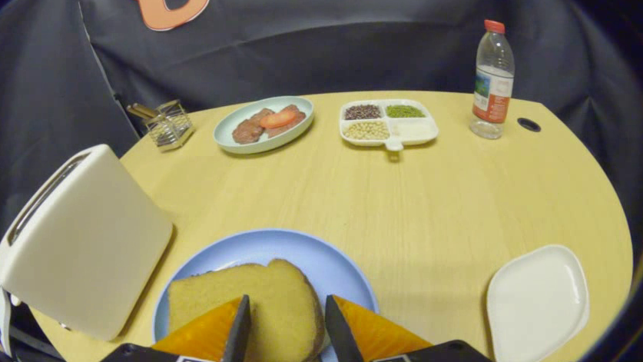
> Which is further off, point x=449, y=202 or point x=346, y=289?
Point x=449, y=202
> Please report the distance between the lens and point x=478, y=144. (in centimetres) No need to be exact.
Approximately 35 centimetres
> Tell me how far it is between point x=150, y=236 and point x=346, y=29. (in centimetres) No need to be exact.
Approximately 68 centimetres
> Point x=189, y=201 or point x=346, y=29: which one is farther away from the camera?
Point x=346, y=29
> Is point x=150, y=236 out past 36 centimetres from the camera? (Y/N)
N
